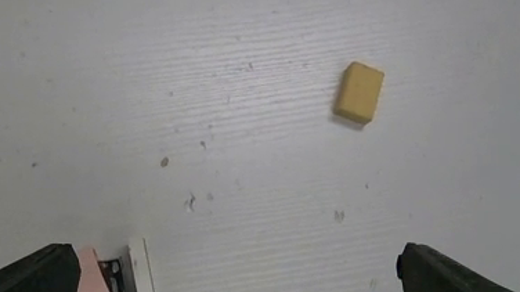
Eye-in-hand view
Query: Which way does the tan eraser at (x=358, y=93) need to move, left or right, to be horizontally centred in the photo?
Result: Left.
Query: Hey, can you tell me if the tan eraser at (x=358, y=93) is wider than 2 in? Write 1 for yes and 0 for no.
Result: 0
